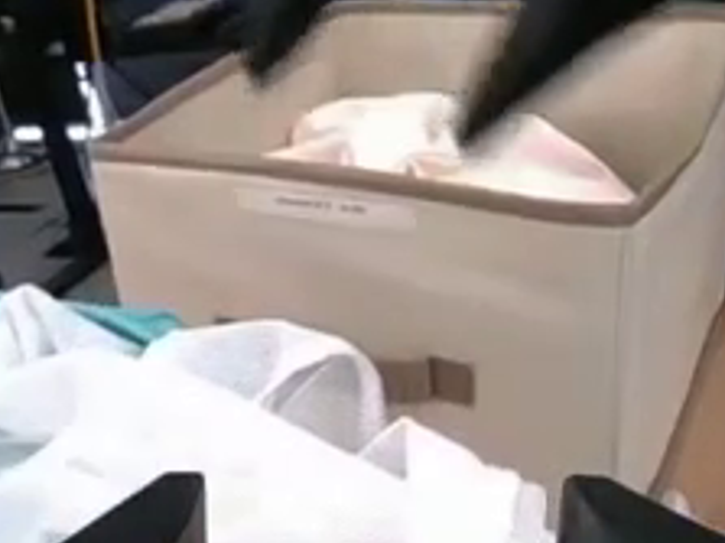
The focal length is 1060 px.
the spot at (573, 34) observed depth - 248 mm.
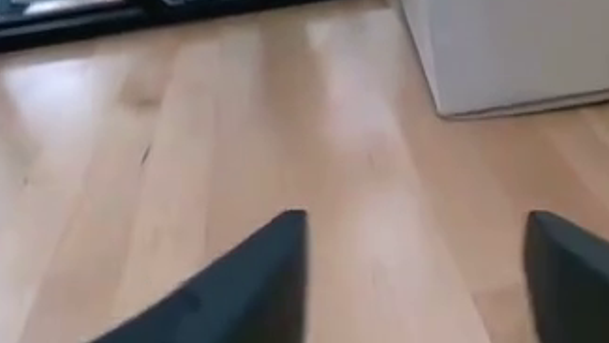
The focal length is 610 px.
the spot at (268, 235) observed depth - 95 mm.
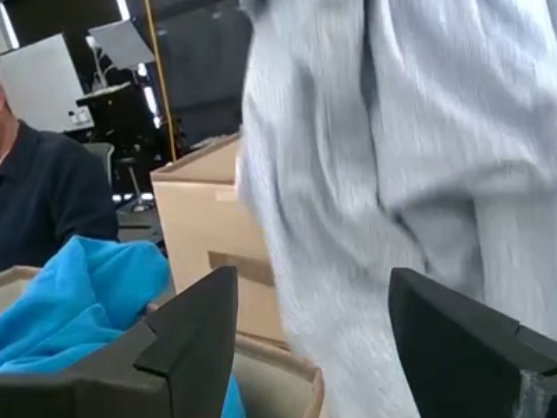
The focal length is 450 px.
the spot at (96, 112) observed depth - 2838 mm.
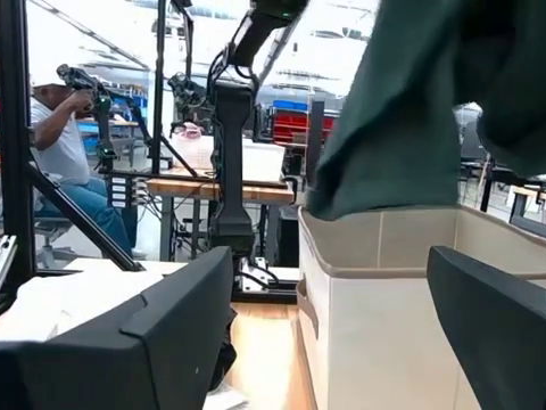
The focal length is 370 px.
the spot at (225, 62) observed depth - 678 mm.
